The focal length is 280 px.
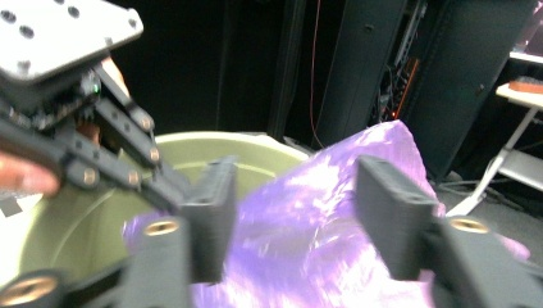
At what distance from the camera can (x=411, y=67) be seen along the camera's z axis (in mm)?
1866

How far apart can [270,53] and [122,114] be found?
1451mm

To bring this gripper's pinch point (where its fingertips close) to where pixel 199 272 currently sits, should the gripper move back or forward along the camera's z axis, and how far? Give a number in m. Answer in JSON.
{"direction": "back", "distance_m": 0.038}

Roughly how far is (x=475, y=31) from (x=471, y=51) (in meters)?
0.10

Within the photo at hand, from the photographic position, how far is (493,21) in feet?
4.38

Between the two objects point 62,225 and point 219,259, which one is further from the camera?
point 62,225

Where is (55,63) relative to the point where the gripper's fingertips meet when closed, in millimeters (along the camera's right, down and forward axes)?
(-102, -46, 8)

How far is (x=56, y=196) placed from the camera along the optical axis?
0.18 meters

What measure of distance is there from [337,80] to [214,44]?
72.2 centimetres

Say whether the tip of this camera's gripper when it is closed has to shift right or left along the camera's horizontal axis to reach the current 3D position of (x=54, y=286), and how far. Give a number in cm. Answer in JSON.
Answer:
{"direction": "left", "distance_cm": 5.1}

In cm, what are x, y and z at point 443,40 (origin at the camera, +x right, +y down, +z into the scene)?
(103.0, -67.6, 164.6)

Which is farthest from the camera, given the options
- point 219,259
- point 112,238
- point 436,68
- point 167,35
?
point 436,68

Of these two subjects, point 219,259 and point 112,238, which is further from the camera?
point 112,238

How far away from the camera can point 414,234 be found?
7.1 cm

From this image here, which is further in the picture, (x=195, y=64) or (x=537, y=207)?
(x=537, y=207)

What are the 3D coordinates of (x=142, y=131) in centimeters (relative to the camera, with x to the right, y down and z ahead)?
(-8.3, -1.5, 18.0)

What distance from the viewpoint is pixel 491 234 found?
0.06 m

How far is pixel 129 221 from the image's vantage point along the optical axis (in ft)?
0.78

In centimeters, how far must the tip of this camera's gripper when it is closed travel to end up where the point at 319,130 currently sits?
171.7

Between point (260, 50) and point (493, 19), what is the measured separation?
3.755 ft

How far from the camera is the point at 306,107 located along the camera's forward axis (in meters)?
1.68

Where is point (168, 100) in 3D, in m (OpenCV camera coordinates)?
(-0.497, -0.258, 1.348)

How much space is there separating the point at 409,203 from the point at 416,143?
2004 millimetres

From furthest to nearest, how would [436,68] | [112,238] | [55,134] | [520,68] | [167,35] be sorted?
[436,68]
[520,68]
[167,35]
[112,238]
[55,134]

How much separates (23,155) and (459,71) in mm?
1856

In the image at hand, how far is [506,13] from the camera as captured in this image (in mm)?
1282

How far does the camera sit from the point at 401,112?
6.494 feet
